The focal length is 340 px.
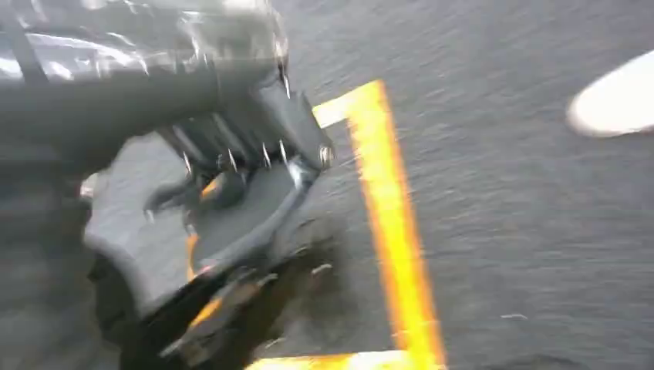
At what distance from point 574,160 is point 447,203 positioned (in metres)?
0.220

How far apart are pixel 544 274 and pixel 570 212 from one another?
4.42 inches

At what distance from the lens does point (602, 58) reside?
0.590m

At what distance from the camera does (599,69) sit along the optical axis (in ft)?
1.928

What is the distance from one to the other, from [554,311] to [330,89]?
61.8 cm

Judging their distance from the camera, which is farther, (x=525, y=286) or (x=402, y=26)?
(x=402, y=26)

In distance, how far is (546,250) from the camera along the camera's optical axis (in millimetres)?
549

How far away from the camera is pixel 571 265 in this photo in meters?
0.531

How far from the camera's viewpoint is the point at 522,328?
539 millimetres

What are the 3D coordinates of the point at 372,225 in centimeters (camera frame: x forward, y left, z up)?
(67.5, -9.4, -7.7)

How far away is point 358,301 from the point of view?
2.104 feet

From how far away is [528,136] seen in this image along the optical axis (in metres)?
0.608

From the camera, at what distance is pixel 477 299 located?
576mm

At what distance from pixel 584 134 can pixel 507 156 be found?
124 mm

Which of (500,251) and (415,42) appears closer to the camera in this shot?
(500,251)

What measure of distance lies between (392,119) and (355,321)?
421mm

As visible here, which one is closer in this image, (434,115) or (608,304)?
(608,304)

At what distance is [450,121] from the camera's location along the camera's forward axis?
2.207 feet

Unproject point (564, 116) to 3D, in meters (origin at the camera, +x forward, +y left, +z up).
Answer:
(0.593, -0.427, 0.127)

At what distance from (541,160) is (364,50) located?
0.448 meters

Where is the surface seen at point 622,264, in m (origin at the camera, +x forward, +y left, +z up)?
(0.506, -0.453, -0.119)
